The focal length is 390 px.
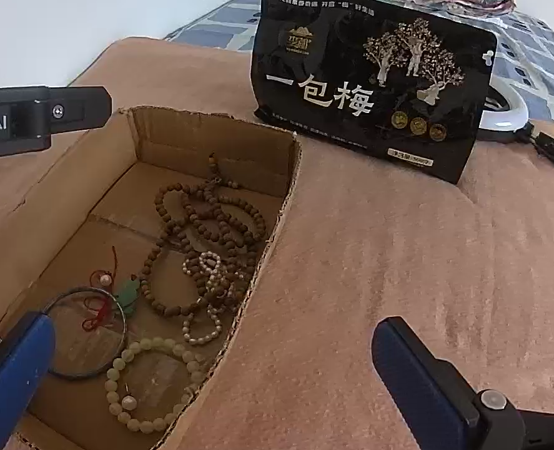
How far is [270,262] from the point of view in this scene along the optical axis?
28.7 centimetres

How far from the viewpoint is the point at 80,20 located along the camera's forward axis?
45.3 cm

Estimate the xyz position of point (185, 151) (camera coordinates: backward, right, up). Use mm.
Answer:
(-330, -81, 65)

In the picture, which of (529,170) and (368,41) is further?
(529,170)

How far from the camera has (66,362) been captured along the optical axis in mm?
212

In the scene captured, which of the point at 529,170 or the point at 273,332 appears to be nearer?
the point at 273,332

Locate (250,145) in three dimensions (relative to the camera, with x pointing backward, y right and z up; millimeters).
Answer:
(-307, -21, 65)

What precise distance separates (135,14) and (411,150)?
1.702ft

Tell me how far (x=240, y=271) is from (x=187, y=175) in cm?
12.0

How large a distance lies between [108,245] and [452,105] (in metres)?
0.325

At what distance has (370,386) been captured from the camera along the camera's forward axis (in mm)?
223

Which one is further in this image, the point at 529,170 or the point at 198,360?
the point at 529,170

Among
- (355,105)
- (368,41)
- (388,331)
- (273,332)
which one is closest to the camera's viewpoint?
(388,331)

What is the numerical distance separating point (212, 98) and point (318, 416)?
374 millimetres

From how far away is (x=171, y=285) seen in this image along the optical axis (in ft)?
0.859

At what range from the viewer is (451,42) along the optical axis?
0.295 m

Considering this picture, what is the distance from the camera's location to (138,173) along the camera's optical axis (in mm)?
338

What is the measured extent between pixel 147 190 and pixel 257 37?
19.2 cm

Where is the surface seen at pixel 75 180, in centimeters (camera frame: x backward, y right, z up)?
(-28.0, -16.2, 3.5)

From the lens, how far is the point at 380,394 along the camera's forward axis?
21.9cm

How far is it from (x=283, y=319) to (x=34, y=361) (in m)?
0.185

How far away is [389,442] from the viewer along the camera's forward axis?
0.197 m

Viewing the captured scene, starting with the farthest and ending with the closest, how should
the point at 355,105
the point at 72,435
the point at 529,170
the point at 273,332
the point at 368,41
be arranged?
the point at 529,170 → the point at 355,105 → the point at 368,41 → the point at 273,332 → the point at 72,435
